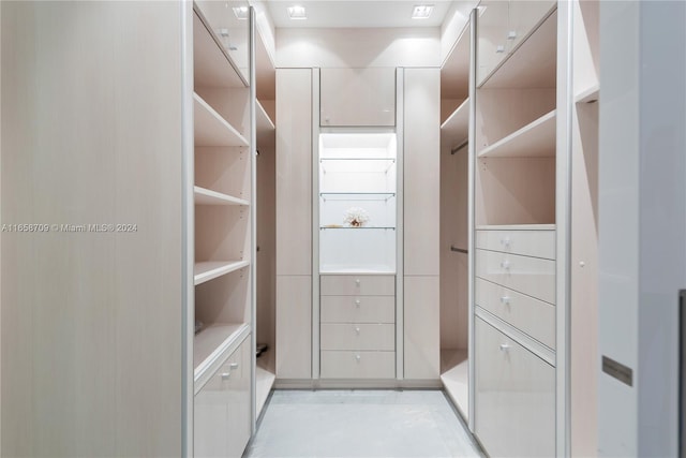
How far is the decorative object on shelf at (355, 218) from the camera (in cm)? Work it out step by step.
Opposite edges: (343, 218), (368, 218)
Real span: about 19.6 cm
Apparent span = 368 - 343 = 25 px
Focal length: about 370 px
Distance = focal length * real span / apparent span = 370 * 19.6 / 25 = 290.1 cm
